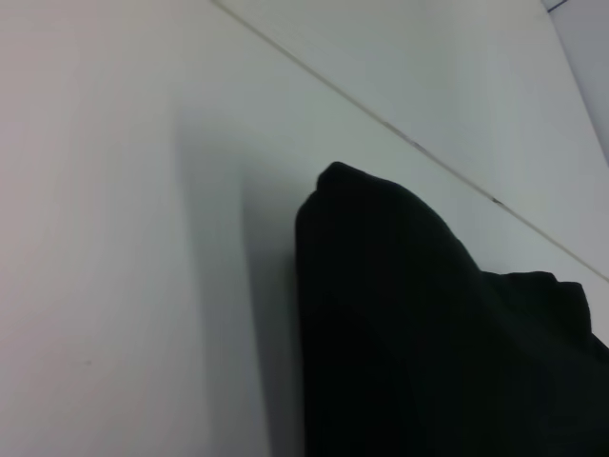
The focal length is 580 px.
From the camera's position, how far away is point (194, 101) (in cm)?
23.8

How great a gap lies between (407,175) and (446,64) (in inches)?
6.86

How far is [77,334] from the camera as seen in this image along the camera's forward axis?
0.163 metres

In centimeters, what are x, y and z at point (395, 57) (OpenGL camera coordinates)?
(6.9, 12.3, -41.3)

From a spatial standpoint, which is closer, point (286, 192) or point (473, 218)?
point (286, 192)

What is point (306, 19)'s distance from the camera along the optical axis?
337 millimetres

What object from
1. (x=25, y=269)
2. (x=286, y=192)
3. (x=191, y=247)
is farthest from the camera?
(x=286, y=192)

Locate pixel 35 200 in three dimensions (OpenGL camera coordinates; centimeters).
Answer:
(-7.6, 0.9, -16.9)

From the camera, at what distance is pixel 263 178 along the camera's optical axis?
252 mm

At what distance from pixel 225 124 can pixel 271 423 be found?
123mm

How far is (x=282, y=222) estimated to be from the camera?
0.817 feet

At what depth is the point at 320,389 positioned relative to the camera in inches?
8.24

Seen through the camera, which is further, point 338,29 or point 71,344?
point 338,29

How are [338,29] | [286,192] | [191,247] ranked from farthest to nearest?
1. [338,29]
2. [286,192]
3. [191,247]

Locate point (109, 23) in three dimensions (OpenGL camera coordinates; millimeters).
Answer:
(-70, 78, -219)

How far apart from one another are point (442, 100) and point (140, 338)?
34.2 cm

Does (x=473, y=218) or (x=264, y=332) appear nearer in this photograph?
(x=264, y=332)

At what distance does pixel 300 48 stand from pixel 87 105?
15.4 cm

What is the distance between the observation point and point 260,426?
0.197m

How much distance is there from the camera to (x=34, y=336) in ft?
0.504

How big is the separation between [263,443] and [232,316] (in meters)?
0.044

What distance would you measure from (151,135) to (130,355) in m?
0.083

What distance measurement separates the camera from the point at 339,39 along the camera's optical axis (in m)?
0.358
